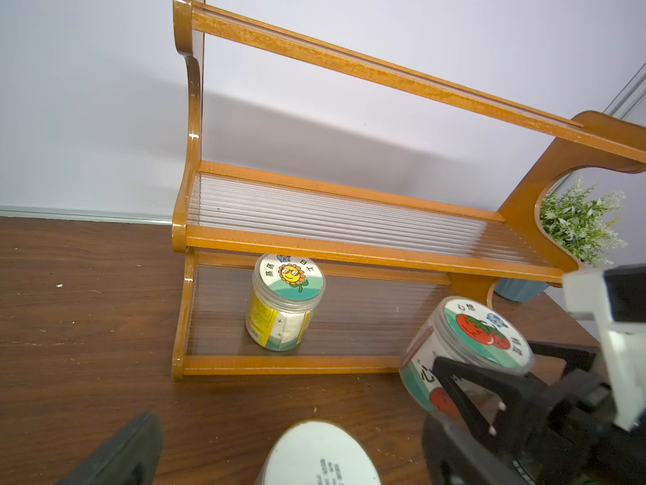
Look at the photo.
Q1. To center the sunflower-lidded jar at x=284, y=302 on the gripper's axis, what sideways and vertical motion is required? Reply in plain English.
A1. In the gripper frame, pointing the fingers straight at the sunflower-lidded jar at x=284, y=302 calls for a shift of 3 mm left and 78 mm down.

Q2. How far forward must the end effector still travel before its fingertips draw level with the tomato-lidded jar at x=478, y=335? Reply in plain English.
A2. Moving straight along its axis, the tool tip reaches the level of the tomato-lidded jar at x=478, y=335 after 136 mm.

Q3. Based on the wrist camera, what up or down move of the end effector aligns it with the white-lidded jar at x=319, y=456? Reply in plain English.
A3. In the gripper frame, the vertical correction needed to align with the white-lidded jar at x=319, y=456 is 111 mm down.

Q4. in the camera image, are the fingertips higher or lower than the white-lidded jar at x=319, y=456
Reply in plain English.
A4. The fingertips are higher in the camera image.

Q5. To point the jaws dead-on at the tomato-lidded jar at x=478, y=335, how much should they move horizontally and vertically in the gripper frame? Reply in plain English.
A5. In the gripper's frame, pointing the fingers straight at the tomato-lidded jar at x=478, y=335 calls for a shift of 180 mm right and 85 mm down.

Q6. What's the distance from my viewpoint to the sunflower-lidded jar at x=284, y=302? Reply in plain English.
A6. Looking through the camera, the sunflower-lidded jar at x=284, y=302 is about 288 mm away.

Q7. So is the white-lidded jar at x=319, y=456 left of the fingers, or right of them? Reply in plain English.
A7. With respect to the fingers, the white-lidded jar at x=319, y=456 is located on the right.

